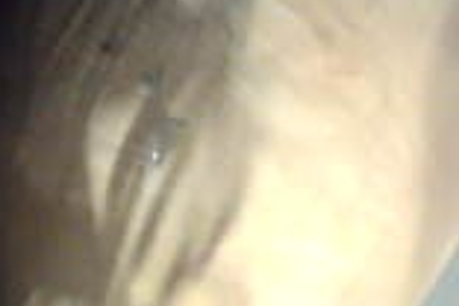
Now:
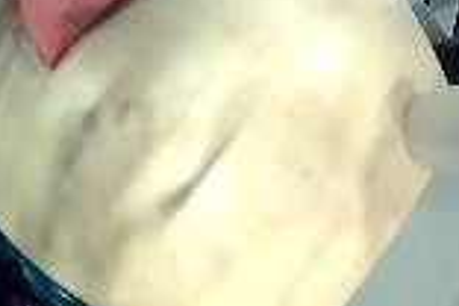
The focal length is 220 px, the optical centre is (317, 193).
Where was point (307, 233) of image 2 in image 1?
out of view
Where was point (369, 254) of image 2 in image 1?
out of view
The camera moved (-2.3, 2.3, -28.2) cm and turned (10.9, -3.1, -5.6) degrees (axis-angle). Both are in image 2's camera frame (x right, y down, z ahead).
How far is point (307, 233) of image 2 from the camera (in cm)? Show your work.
Same point in image 1: out of view, so can't triangulate
Estimated depth ~ 35.4 cm
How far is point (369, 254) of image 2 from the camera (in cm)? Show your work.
Same point in image 1: out of view, so can't triangulate
Estimated depth ~ 44.0 cm
